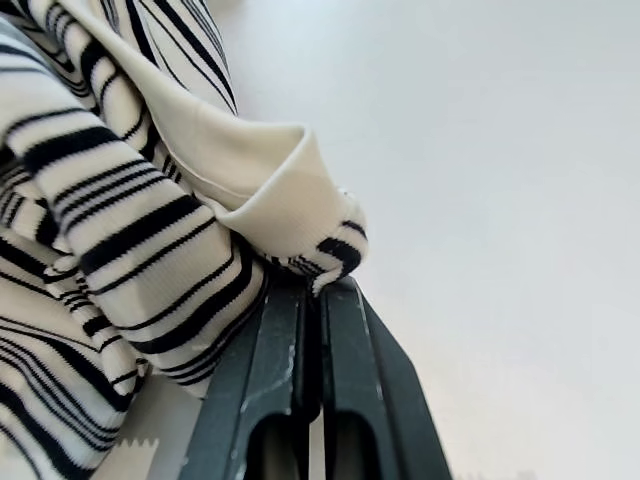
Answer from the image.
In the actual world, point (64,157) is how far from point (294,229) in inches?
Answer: Approximately 1.9 inches.
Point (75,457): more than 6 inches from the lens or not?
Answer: No.
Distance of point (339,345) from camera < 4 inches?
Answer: Yes.
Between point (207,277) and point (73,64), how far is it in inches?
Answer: Approximately 2.7 inches.
